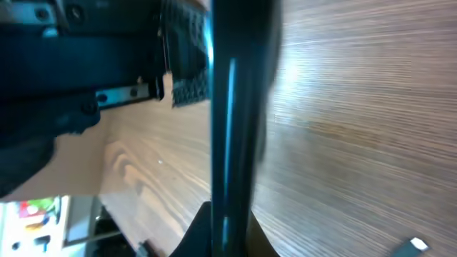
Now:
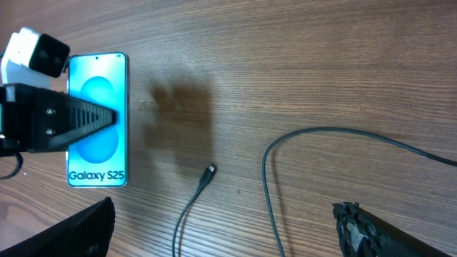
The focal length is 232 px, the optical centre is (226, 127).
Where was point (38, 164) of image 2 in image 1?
[173, 158]
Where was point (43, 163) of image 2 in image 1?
[177, 157]
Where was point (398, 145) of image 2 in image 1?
out of view
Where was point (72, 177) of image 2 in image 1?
moved
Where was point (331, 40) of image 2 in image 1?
out of view
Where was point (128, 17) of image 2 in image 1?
[297, 10]
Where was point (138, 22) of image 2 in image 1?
[312, 17]
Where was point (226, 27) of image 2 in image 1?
out of view
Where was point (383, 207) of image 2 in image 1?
out of view
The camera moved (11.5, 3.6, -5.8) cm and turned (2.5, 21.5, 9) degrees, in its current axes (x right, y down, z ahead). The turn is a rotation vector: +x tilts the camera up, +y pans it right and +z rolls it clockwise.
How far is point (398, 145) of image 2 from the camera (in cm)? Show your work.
Same point in image 1: out of view, so can't triangulate
Estimated depth ~ 22.4 cm
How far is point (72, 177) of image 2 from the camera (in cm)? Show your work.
Same point in image 1: it moved, so can't triangulate
Estimated depth ~ 24.5 cm
